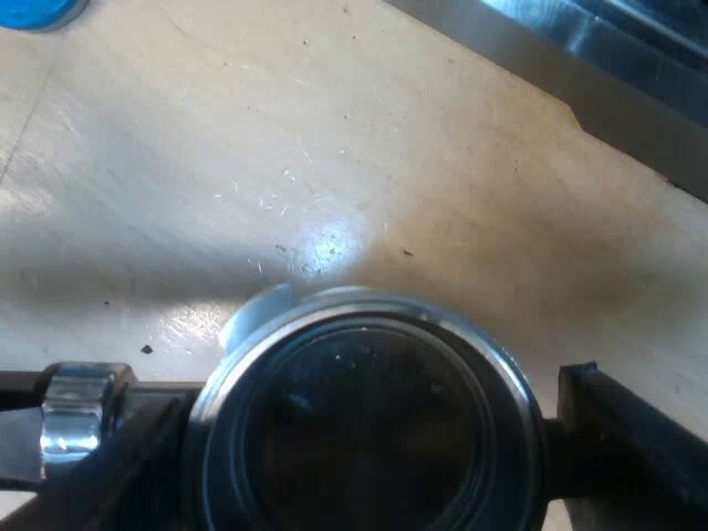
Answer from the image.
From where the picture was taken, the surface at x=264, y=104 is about 24.6 centimeters away.
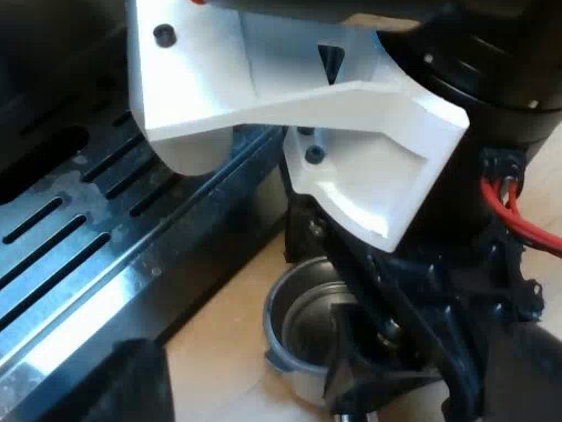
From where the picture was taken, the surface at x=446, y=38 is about 14.8 centimeters away.
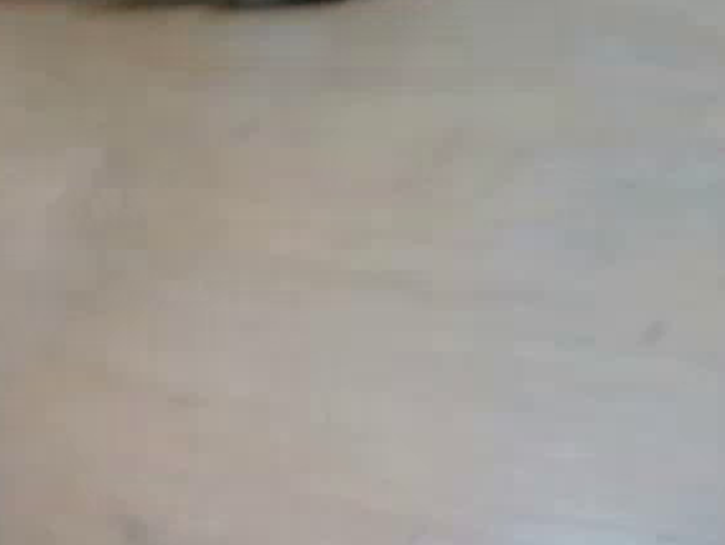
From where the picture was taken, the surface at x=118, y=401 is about 37.8 centimeters away.
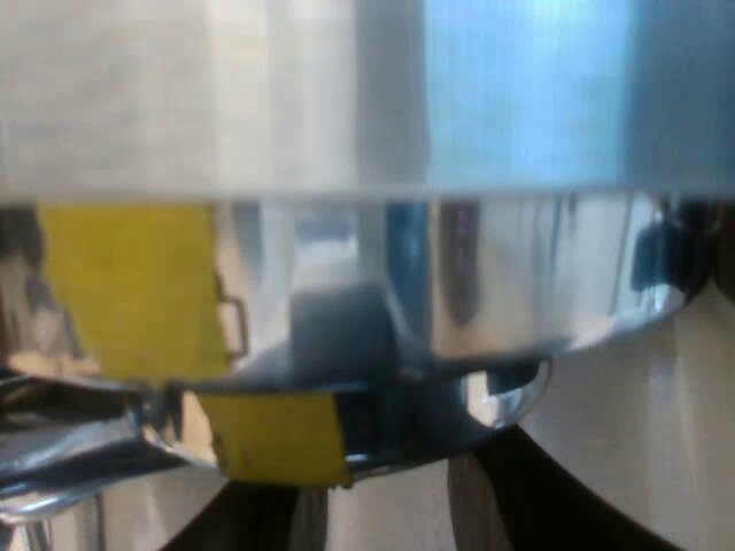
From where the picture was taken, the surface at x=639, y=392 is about 15.3 centimeters away.
